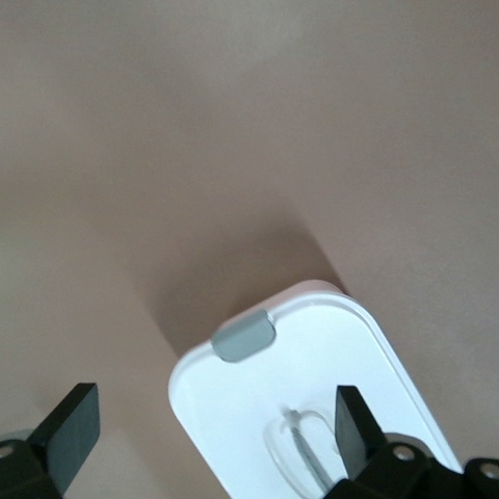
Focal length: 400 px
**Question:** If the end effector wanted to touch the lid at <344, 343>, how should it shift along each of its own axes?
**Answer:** right by 10.8 centimetres, down by 4.3 centimetres, forward by 21.8 centimetres

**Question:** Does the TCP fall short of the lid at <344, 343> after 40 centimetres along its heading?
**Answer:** no

